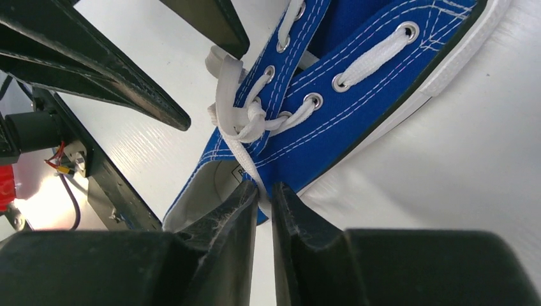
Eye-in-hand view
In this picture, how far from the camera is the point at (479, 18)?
The camera is 113 mm from the point at (479, 18).

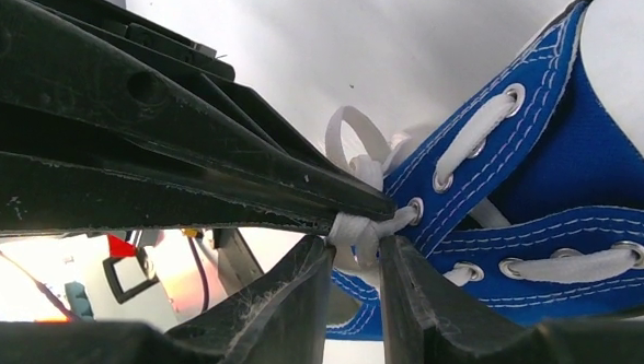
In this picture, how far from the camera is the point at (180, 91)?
The camera is 126 mm from the point at (180, 91).

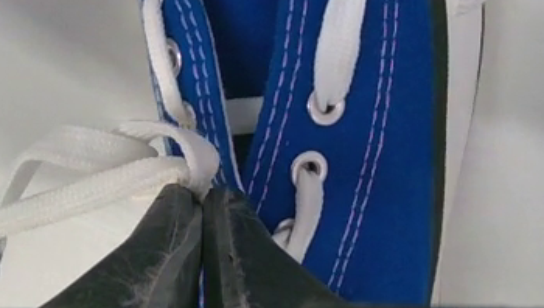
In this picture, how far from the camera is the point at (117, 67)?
The camera is 229 mm from the point at (117, 67).

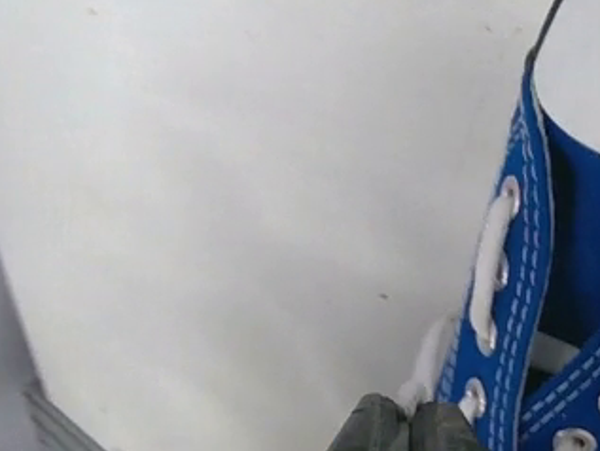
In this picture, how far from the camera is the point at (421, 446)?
The camera is 117 mm from the point at (421, 446).

